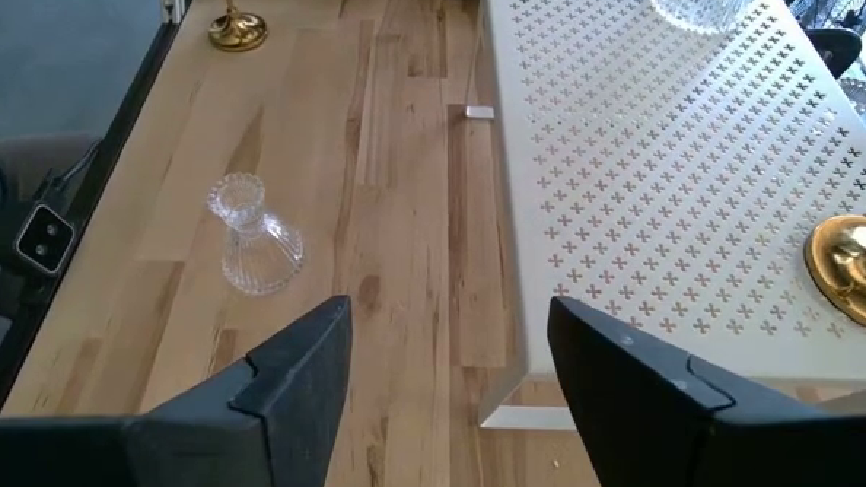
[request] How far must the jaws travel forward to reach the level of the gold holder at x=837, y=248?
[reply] About 123 mm, forward only.
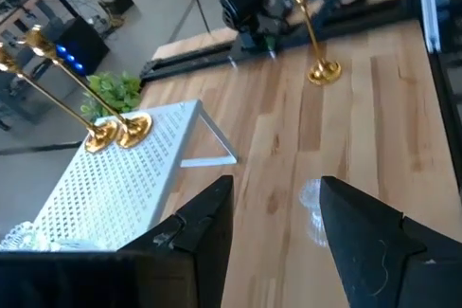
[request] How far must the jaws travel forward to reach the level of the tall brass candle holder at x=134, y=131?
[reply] About 360 mm, forward only.
